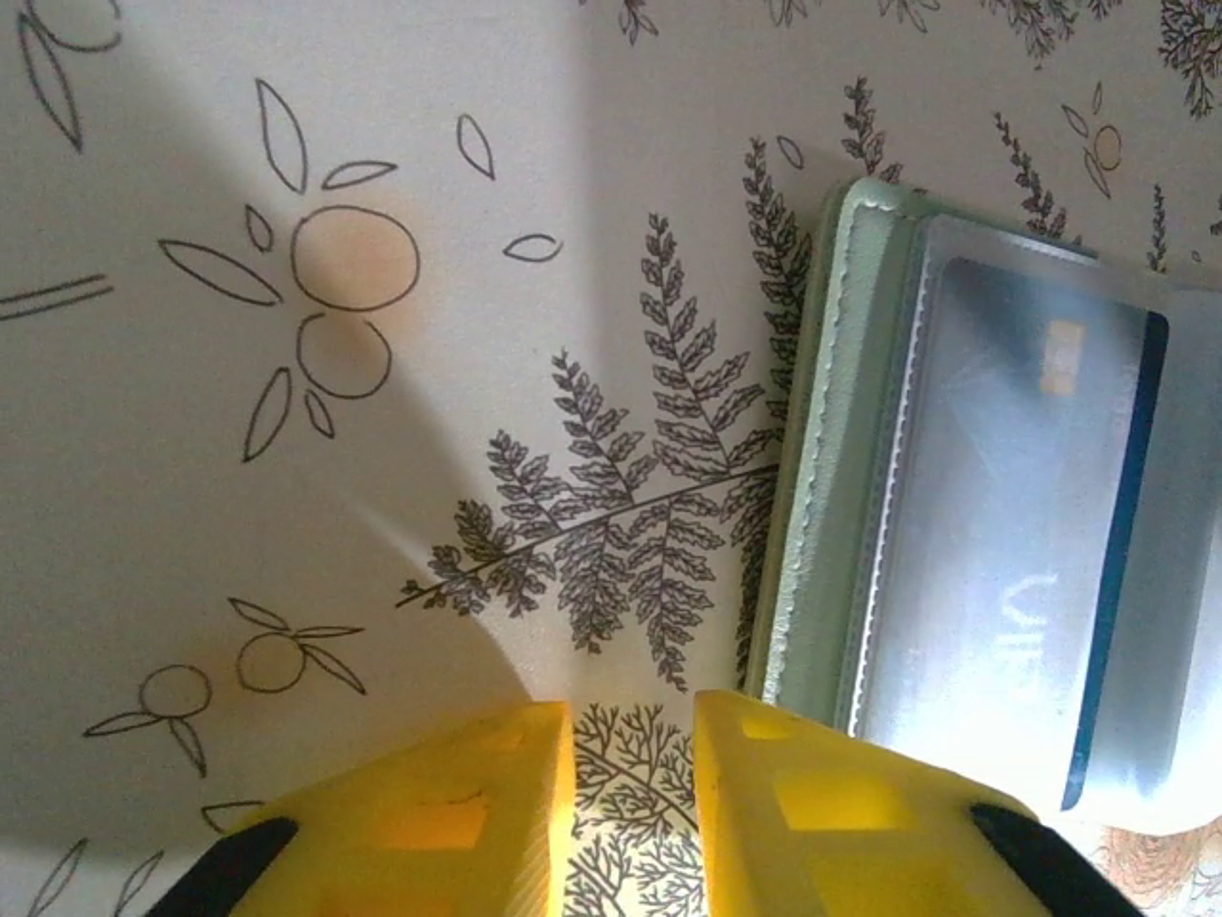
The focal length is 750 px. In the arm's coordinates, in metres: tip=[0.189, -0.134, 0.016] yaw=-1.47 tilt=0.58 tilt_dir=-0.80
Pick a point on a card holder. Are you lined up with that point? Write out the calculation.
Card holder: pixel (812, 497)
Where the gripper would land: (616, 718)
Gap right in the picture ≈ 0.026 m
Gap up in the picture ≈ 0.029 m
Picture right, in the arm's axes = (cos(yaw), sin(yaw)) = (cos(-1.47), sin(-1.47)) = (0.101, -0.995)
Picture up, in the arm's axes = (-sin(yaw), cos(yaw)) = (0.995, 0.101)
Move = gap right * picture right + gap up * picture up = 0.026 * (0.101, -0.995) + 0.029 * (0.995, 0.101) = (0.031, -0.023) m
Target = tip + move = (0.189, -0.134) + (0.031, -0.023) = (0.220, -0.157) m
Distance to move = sqrt(0.031^2 + (-0.023)^2) = 0.039 m
Lined up (within 0.02 m)? 0.039 >= 0.02, so no
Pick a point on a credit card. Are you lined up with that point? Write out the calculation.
Credit card: pixel (1041, 535)
Where the gripper would land: (616, 718)
Gap right in the picture ≈ 0.067 m
Gap up in the picture ≈ 0.019 m
Picture right, in the arm's axes = (cos(yaw), sin(yaw)) = (cos(-1.47), sin(-1.47)) = (0.101, -0.995)
Picture up, in the arm's axes = (-sin(yaw), cos(yaw)) = (0.995, 0.101)
Move = gap right * picture right + gap up * picture up = 0.067 * (0.101, -0.995) + 0.019 * (0.995, 0.101) = (0.026, -0.065) m
Target = tip + move = (0.189, -0.134) + (0.026, -0.065) = (0.215, -0.199) m
Distance to move = sqrt(0.026^2 + (-0.065)^2) = 0.070 m
Lined up (within 0.02 m)? 0.070 >= 0.02, so no
